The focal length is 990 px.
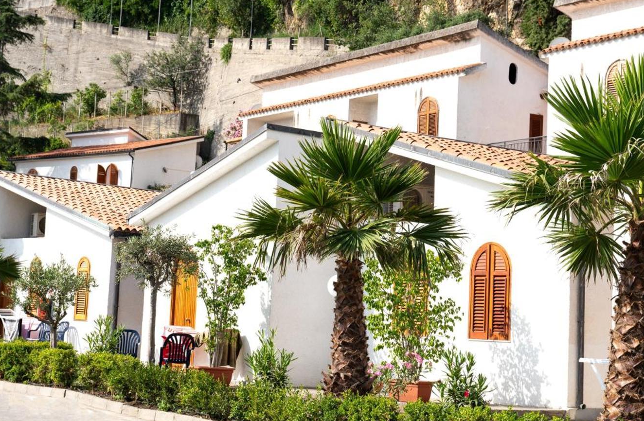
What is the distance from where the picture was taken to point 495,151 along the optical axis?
59.8ft

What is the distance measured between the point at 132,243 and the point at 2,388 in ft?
12.7

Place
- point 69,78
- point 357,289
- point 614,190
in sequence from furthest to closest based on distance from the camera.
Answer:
1. point 69,78
2. point 357,289
3. point 614,190

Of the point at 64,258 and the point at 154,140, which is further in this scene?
the point at 154,140

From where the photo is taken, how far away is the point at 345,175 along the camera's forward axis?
43.5 feet

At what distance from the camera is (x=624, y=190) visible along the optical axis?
32.6 feet

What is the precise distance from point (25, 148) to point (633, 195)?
41.2 metres

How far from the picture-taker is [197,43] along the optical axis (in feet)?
182

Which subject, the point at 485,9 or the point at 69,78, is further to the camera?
the point at 69,78

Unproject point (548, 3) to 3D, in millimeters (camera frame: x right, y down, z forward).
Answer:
(8334, -7614, 36088)

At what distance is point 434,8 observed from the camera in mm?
44469

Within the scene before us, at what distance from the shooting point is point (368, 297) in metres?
16.2

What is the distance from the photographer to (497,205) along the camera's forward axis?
10662 millimetres

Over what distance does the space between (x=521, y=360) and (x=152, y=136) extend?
4008cm

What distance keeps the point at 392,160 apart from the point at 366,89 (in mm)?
12015

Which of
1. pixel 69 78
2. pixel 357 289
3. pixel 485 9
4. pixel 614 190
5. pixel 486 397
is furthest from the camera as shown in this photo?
pixel 69 78

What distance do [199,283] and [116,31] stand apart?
4527 cm

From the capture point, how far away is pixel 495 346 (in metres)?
15.6

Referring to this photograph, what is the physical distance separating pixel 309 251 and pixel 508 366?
13.7ft

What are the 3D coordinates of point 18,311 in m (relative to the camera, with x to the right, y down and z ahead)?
(-7.78, 2.59, 25.80)

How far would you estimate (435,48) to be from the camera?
91.6ft

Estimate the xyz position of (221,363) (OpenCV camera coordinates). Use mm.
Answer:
(-1872, 2845, 18647)

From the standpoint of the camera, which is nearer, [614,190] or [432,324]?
[614,190]
